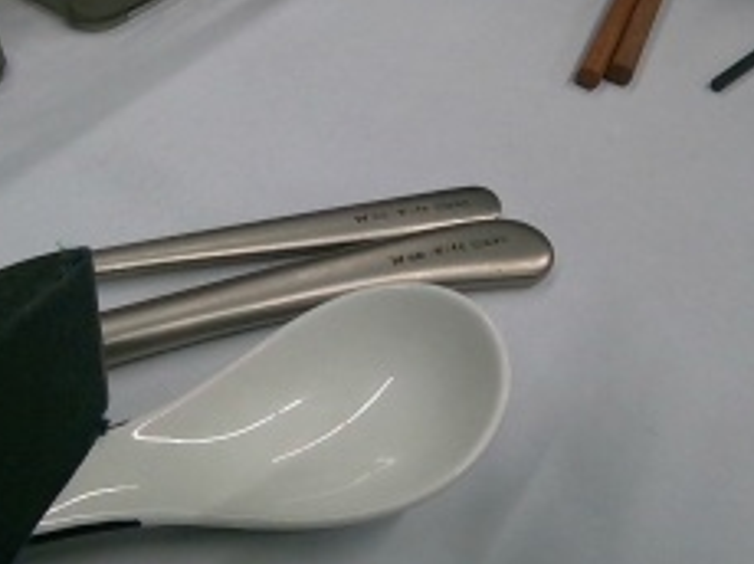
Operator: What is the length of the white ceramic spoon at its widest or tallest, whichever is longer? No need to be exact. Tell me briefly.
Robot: around 70 millimeters
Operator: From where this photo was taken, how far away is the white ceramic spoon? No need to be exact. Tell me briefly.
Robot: The depth is 130 millimeters.
